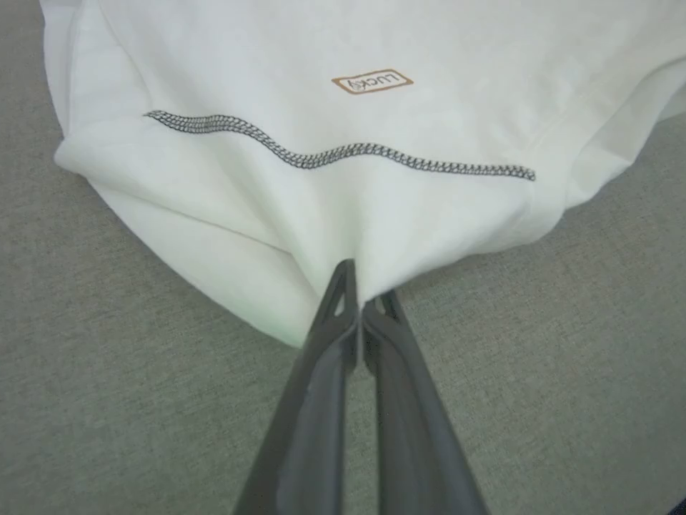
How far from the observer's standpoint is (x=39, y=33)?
231 mm

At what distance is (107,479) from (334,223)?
13.4cm

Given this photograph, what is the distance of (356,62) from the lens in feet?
0.69

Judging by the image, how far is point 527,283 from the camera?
0.18 meters

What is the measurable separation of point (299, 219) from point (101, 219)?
0.11 m

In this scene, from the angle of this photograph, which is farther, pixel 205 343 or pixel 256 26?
pixel 256 26

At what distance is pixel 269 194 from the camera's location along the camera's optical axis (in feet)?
0.47

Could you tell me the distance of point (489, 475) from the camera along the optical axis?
0.15 metres

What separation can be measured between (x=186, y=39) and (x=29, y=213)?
0.13 m

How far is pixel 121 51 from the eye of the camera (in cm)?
20.4

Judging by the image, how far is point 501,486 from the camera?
146 millimetres

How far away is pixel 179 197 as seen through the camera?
6.08 inches

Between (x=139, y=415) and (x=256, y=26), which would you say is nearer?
(x=139, y=415)

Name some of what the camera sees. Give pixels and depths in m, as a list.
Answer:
- cloth (321, 207): 0.142 m

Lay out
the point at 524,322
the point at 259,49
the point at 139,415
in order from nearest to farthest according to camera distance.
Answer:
the point at 139,415 < the point at 524,322 < the point at 259,49

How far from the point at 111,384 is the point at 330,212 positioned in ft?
0.39

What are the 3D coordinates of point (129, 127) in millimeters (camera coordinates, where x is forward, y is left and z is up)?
(165, 102, 62)

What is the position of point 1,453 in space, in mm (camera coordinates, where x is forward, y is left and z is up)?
(136, 136, -78)
